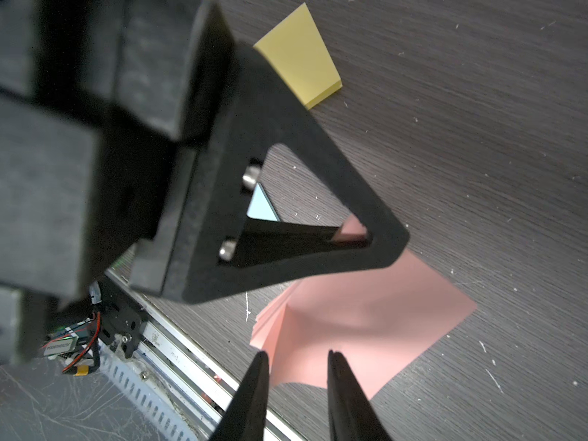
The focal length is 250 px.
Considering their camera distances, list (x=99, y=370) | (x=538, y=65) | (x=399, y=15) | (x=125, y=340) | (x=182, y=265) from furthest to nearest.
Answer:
(x=99, y=370) > (x=125, y=340) > (x=399, y=15) > (x=538, y=65) > (x=182, y=265)

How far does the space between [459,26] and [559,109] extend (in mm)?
93

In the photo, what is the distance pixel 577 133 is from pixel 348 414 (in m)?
0.238

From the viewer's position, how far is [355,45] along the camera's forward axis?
0.217 metres

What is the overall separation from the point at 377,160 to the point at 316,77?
8.7cm

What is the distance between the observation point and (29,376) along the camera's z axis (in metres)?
0.410

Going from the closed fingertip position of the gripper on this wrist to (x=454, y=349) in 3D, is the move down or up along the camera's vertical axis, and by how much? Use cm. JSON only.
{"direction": "down", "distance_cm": 4.9}

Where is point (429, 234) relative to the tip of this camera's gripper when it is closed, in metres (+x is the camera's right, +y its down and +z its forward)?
(0.111, -0.041, 0.109)

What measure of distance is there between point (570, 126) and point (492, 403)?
0.674 ft

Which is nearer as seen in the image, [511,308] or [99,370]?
[511,308]

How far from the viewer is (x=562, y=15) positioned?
168 millimetres

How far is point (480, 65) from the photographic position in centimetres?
18.6

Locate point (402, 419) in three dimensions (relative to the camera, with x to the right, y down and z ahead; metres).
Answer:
(0.099, 0.168, 0.218)

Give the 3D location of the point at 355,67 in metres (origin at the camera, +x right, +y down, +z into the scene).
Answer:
(0.055, -0.127, 0.218)

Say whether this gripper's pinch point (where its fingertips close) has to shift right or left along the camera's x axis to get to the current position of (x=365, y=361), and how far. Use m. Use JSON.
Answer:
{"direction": "right", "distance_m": 0.033}

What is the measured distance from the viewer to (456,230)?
19.7 cm

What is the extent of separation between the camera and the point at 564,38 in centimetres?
16.8

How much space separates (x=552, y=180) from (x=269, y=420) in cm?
32.8

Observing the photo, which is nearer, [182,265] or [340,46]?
[182,265]

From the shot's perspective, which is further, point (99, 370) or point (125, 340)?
point (99, 370)

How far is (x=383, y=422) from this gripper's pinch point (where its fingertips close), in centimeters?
19.6

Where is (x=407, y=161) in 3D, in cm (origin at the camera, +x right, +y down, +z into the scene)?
(9.7, -4.7, 20.7)

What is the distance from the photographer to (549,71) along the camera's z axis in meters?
0.172

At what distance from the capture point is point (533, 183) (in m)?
0.178

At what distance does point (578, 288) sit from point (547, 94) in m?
0.133

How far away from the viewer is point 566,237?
172 millimetres

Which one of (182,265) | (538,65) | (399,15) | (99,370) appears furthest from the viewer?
(99,370)
